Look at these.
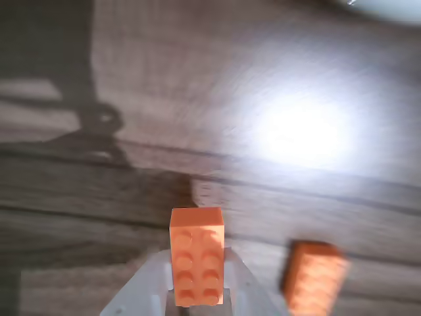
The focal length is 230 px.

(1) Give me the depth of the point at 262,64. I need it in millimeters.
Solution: 78 mm
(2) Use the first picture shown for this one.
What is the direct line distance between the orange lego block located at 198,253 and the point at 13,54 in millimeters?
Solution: 92 mm
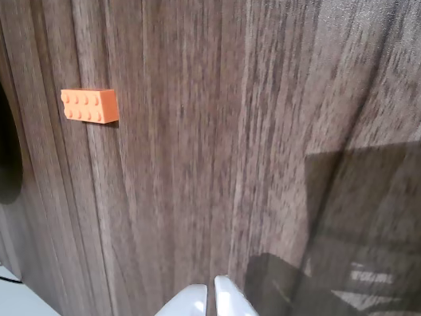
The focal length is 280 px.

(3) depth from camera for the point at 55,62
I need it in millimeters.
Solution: 173 mm
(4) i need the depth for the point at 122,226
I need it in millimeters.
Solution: 184 mm
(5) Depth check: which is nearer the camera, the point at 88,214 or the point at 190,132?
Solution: The point at 190,132
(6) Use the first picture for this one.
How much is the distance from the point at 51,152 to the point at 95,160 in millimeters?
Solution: 16 mm
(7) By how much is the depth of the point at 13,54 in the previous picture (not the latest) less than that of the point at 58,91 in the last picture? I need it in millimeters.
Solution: 104 mm
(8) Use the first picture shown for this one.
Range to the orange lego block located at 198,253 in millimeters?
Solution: 82 mm
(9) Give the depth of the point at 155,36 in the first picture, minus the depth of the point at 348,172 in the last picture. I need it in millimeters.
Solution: -29 mm
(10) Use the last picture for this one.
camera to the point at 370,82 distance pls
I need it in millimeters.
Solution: 94 mm
